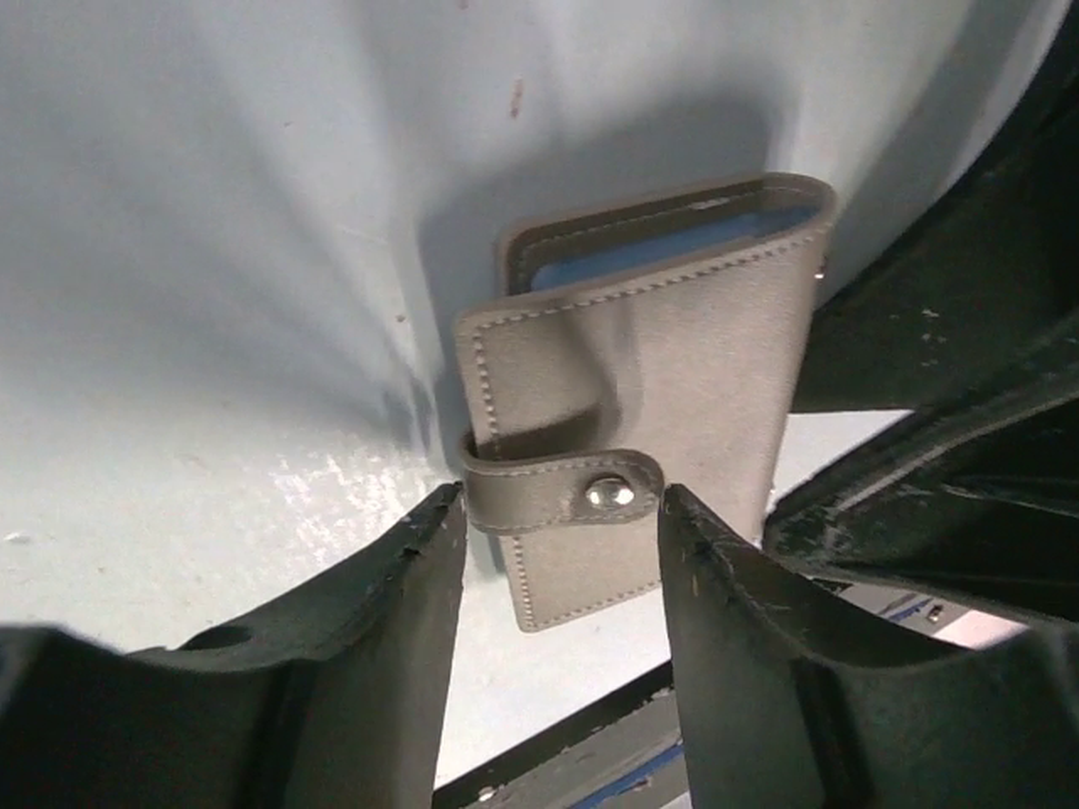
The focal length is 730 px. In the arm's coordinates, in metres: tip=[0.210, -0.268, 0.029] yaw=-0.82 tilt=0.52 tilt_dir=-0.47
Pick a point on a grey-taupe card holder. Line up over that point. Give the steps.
Grey-taupe card holder: pixel (629, 354)
Where the gripper would land: (552, 486)
Offset right in the image ≈ 0.019 m
Offset up in the image ≈ 0.026 m
Image right, in the arm's axes = (cos(yaw), sin(yaw)) = (cos(-0.82), sin(-0.82)) = (0.682, -0.731)
Image up, in the arm's axes = (-sin(yaw), cos(yaw)) = (0.731, 0.682)
Move = offset right * image right + offset up * image up = 0.019 * (0.682, -0.731) + 0.026 * (0.731, 0.682) = (0.032, 0.004) m
Target = tip + move = (0.210, -0.268) + (0.032, 0.004) = (0.242, -0.264) m
Distance to move = sqrt(0.032^2 + 0.004^2) = 0.032 m
Already lined up (within 0.02 m)? 0.032 >= 0.02, so no
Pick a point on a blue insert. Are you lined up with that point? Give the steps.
Blue insert: pixel (749, 226)
Where the gripper would land: (552, 486)
Offset right in the image ≈ 0.052 m
Offset up in the image ≈ 0.044 m
Image right, in the arm's axes = (cos(yaw), sin(yaw)) = (cos(-0.82), sin(-0.82)) = (0.682, -0.731)
Image up, in the arm's axes = (-sin(yaw), cos(yaw)) = (0.731, 0.682)
Move = offset right * image right + offset up * image up = 0.052 * (0.682, -0.731) + 0.044 * (0.731, 0.682) = (0.068, -0.008) m
Target = tip + move = (0.210, -0.268) + (0.068, -0.008) = (0.278, -0.276) m
Distance to move = sqrt(0.068^2 + (-0.008)^2) = 0.068 m
Lined up (within 0.02 m)? 0.068 >= 0.02, so no
